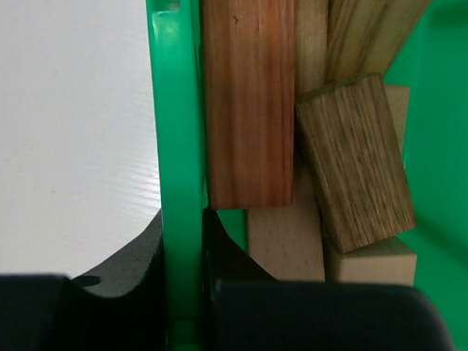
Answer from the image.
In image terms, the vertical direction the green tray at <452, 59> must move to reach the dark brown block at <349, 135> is down.
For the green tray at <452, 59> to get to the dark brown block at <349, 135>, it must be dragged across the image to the left.
